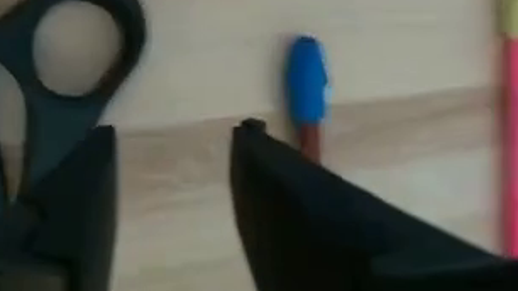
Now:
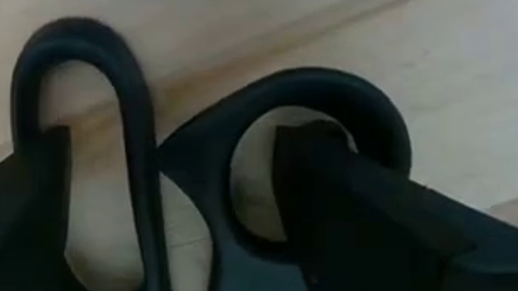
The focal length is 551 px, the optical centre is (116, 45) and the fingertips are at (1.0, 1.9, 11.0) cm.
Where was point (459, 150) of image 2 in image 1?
[175, 83]
